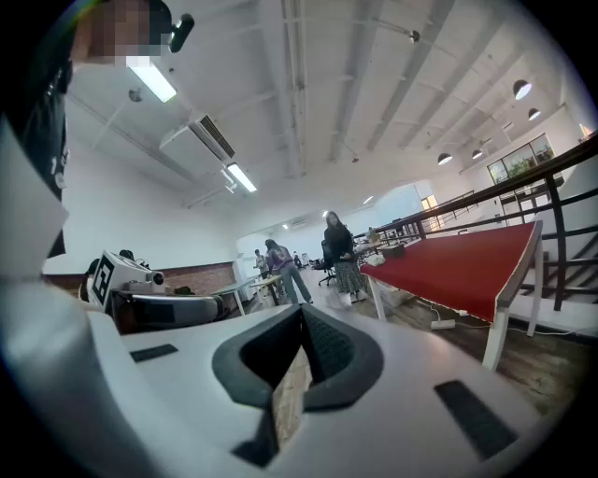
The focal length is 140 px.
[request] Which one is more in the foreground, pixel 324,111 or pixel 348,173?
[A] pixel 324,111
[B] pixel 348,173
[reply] A
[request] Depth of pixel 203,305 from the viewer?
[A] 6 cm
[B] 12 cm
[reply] B
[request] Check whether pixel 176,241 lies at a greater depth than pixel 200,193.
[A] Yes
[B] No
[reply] B
